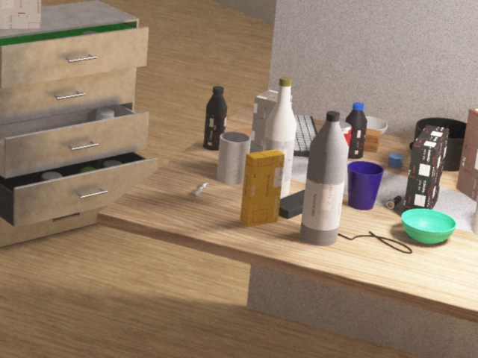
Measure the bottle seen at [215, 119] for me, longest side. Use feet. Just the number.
0.6

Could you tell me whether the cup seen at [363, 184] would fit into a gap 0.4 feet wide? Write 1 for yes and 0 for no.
1

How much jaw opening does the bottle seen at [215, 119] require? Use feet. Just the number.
0.2

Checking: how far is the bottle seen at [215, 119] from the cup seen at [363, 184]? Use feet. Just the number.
1.6

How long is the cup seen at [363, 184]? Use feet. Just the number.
0.4

